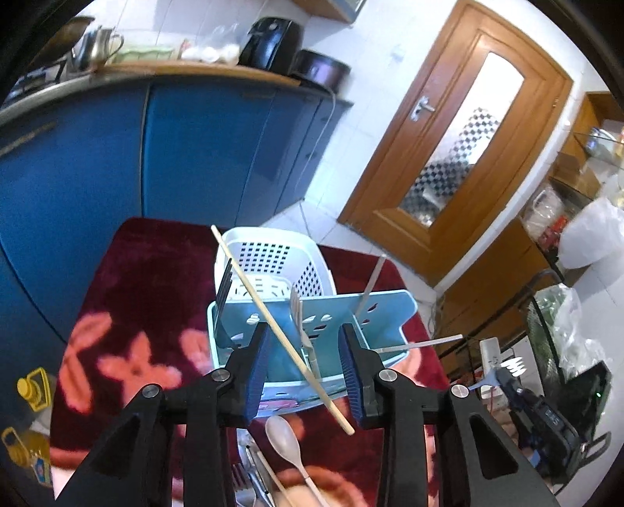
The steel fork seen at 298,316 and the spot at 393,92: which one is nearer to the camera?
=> steel fork seen at 298,316
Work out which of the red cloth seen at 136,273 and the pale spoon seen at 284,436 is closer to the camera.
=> pale spoon
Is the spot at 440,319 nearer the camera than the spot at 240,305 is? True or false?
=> false
